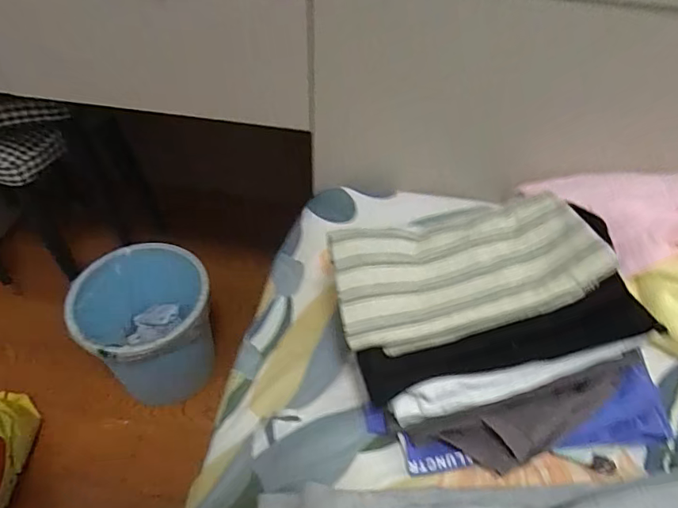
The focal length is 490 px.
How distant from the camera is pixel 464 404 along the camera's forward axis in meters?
0.414

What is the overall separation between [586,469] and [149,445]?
2.753ft

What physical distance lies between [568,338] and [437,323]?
0.363 feet

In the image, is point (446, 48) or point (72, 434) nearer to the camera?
point (446, 48)

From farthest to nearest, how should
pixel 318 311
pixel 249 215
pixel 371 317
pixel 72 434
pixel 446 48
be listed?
pixel 249 215, pixel 72 434, pixel 446 48, pixel 318 311, pixel 371 317

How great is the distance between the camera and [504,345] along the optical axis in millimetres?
407

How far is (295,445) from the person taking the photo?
446 mm

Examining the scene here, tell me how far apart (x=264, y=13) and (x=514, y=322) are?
17.60 inches

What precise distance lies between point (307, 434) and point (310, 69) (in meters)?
0.432

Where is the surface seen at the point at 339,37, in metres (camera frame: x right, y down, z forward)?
(0.000, -0.256, 0.575)

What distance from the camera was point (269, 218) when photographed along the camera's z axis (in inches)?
53.69

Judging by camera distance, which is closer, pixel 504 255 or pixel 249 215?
pixel 504 255

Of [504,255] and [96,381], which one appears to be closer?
[504,255]

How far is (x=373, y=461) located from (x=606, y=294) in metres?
0.246

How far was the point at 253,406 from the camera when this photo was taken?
1.594ft

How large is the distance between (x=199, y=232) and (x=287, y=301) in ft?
2.921

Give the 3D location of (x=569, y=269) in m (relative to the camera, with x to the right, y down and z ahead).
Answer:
(0.195, 0.013, 0.412)

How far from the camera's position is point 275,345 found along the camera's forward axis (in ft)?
1.750

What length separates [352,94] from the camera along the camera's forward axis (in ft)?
2.150

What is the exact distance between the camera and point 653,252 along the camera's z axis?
1.665ft

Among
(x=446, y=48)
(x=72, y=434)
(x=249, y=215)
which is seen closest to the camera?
(x=446, y=48)

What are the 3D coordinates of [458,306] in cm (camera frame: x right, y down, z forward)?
(10.3, 4.5, 41.9)

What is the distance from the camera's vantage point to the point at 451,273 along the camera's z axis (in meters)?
0.440
